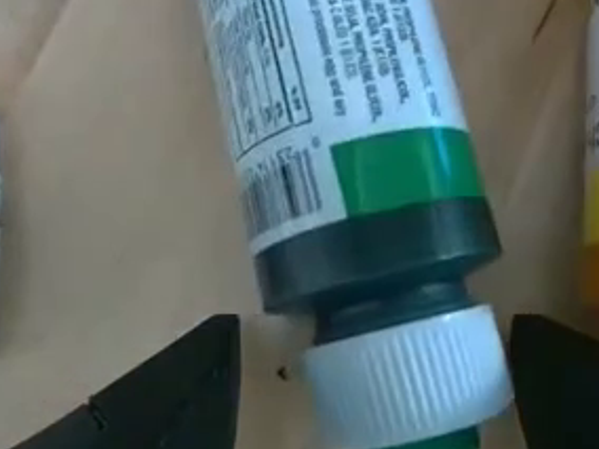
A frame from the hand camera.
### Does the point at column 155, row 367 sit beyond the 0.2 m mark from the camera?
No

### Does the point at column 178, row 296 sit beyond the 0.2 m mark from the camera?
No

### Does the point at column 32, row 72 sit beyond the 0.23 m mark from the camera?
No

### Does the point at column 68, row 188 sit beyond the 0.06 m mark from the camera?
Yes

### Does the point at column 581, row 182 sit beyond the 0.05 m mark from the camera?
Yes

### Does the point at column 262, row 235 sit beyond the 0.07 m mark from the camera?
Yes

